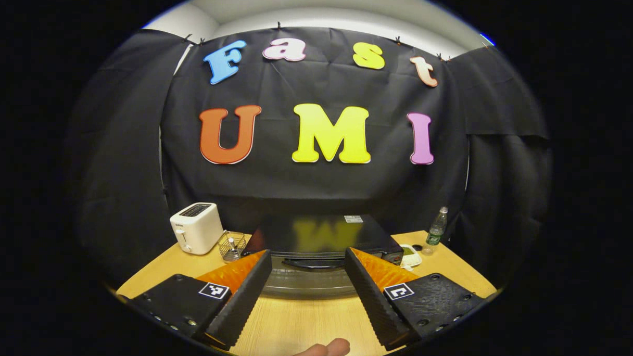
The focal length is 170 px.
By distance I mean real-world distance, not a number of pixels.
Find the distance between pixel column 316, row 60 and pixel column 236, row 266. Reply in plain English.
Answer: The distance separating pixel column 316, row 60 and pixel column 236, row 266 is roughly 0.880 meters.
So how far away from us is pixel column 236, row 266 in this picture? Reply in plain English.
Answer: Looking through the camera, pixel column 236, row 266 is about 0.099 meters away.
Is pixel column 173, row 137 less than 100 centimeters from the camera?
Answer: yes
